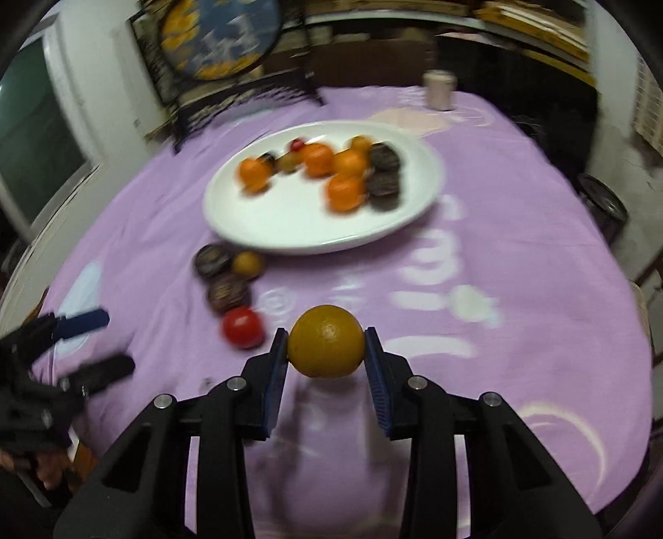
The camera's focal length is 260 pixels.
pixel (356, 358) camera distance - 11 cm
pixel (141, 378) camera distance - 16 cm
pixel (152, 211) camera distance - 32 cm
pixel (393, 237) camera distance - 22 cm
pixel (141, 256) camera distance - 26 cm
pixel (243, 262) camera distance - 20 cm
